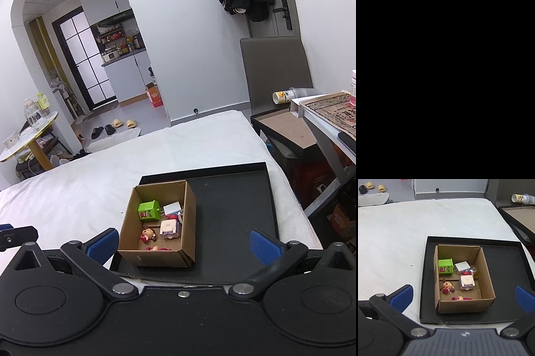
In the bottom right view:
Depth to the pale square toy @ 466,282, please.
[A] 0.862m [B] 0.479m [C] 0.266m
=> [B] 0.479m
Grasp planning: width of the pale square toy @ 466,282?
[A] 0.029m [B] 0.047m
=> [B] 0.047m
gripper aperture needed for the green block @ 445,267?
[A] 0.050m [B] 0.100m [C] 0.070m
=> [A] 0.050m
How far is it from the small doll @ 447,287 over to the pale square toy @ 466,282?
[A] 0.159m [B] 0.099m [C] 0.038m [D] 0.061m
=> [D] 0.061m
What is the direct line distance between the white bed @ 361,244 and the green block @ 445,267?
[A] 0.399m [B] 0.262m
=> [A] 0.399m
